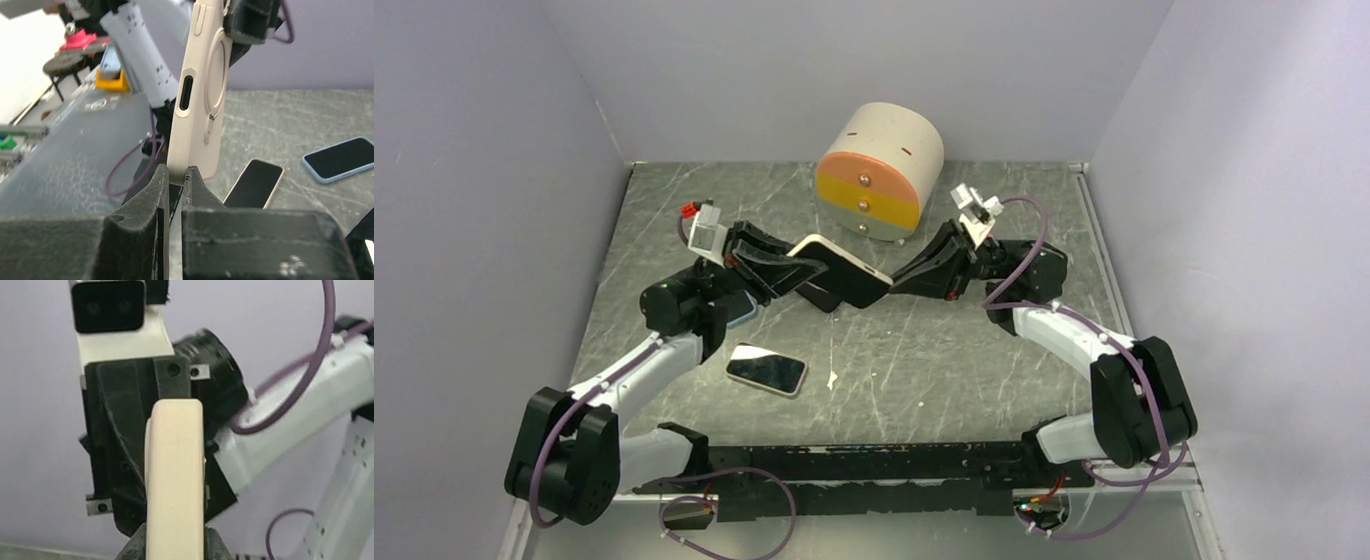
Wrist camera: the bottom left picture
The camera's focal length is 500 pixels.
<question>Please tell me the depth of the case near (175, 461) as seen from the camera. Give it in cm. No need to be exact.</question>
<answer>11 cm</answer>
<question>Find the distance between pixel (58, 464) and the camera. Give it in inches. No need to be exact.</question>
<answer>32 in</answer>
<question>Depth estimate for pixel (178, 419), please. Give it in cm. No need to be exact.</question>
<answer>12 cm</answer>
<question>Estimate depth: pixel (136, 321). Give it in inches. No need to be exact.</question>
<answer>12 in</answer>
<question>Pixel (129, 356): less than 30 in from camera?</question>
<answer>yes</answer>
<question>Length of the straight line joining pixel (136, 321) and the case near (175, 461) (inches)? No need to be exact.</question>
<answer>8 in</answer>
